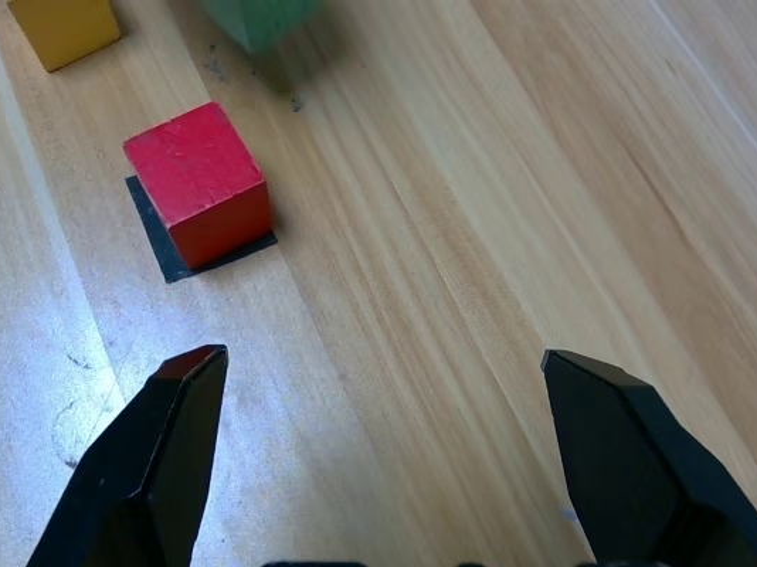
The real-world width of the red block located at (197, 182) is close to 40 mm.
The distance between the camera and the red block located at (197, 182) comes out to 201 mm.
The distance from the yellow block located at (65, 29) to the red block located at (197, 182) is 114 mm.
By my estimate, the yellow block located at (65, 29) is 244 mm from the camera.
